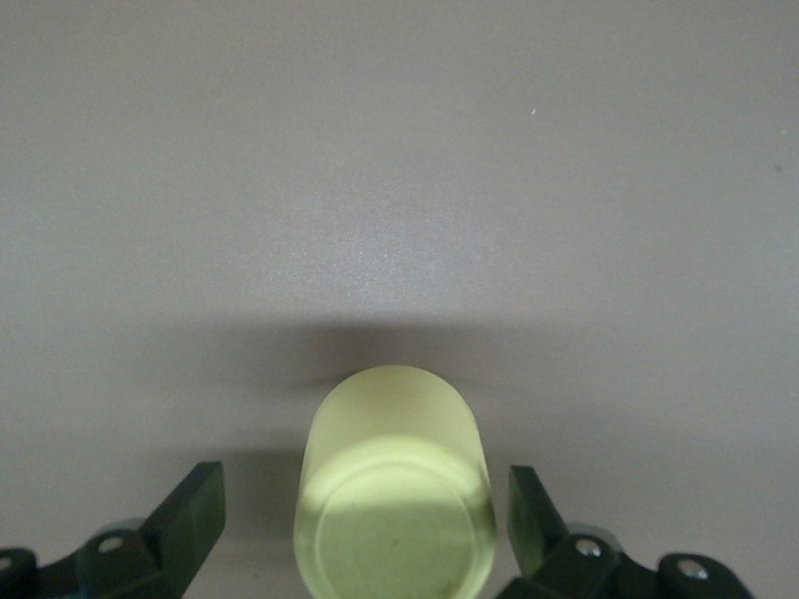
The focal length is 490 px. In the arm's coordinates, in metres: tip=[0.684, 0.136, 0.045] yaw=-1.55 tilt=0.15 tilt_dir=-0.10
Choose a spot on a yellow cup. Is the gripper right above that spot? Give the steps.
Yellow cup: at (395, 518)
Going straight down, the gripper lands at: (370, 477)
Error right in the picture: about 0.008 m
Error up in the picture: about -0.001 m
Picture right, in the arm's axes = (cos(yaw), sin(yaw)) = (cos(-1.55), sin(-1.55)) = (0.021, -1.000)
Picture up, in the arm's axes = (-sin(yaw), cos(yaw)) = (1.000, 0.021)
Move = error right * picture right + error up * picture up = 0.008 * (0.021, -1.000) + (-0.001) * (1.000, 0.021) = (-0.001, -0.008) m
New position = tip + move = (0.684, 0.136) + (-0.001, -0.008) = (0.683, 0.128) m
Distance to move = sqrt((-0.001)^2 + (-0.008)^2) = 0.008 m
Lined up (within 0.02 m)? 0.008 < 0.02, so yes
